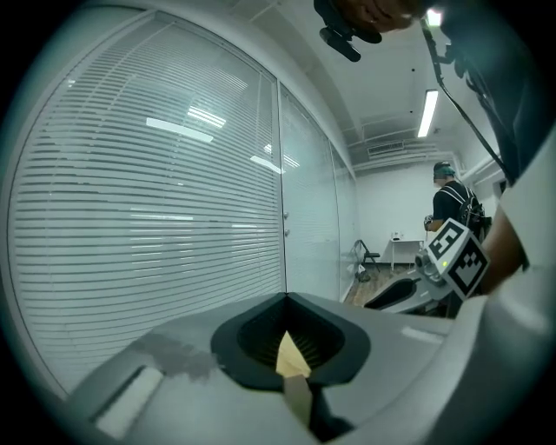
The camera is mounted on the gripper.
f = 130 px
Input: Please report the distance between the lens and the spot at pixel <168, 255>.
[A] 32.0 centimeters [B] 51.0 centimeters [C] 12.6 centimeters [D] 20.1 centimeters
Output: A
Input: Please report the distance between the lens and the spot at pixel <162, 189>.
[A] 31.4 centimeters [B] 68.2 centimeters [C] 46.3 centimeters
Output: A
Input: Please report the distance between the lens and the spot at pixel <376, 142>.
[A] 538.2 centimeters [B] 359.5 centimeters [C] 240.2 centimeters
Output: C
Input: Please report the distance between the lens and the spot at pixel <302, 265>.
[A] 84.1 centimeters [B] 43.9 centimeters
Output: A
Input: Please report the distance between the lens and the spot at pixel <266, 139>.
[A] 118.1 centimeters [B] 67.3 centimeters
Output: B
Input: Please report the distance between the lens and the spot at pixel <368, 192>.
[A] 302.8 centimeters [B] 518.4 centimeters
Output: A
